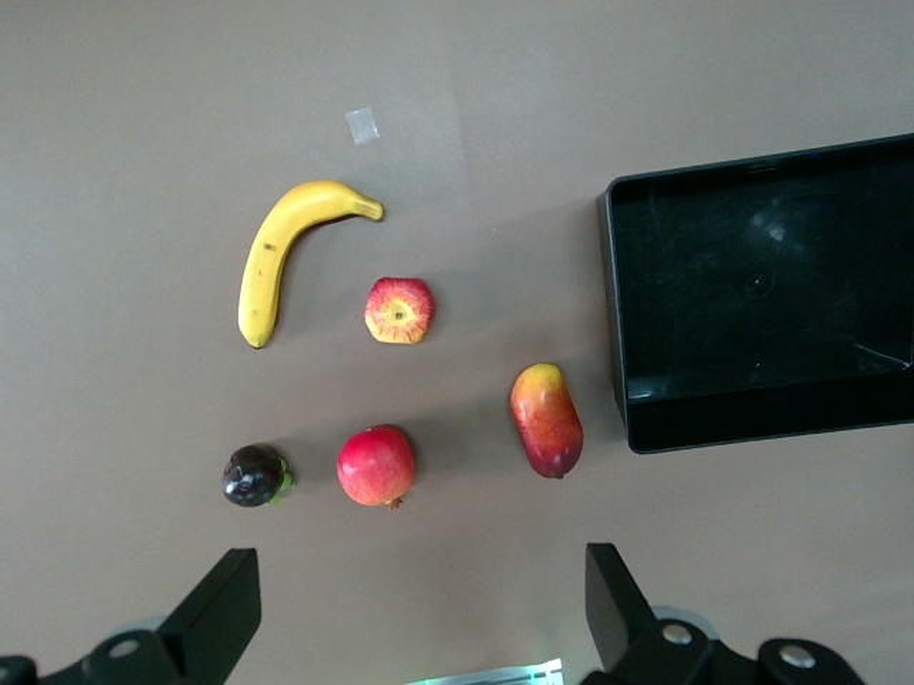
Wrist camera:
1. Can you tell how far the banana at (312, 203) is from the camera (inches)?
Its depth is about 20 in.
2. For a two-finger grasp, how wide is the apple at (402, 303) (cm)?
It's about 6 cm across.
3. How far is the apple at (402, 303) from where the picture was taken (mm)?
The depth is 510 mm.
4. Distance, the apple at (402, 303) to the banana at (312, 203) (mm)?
Somewhere around 126 mm.
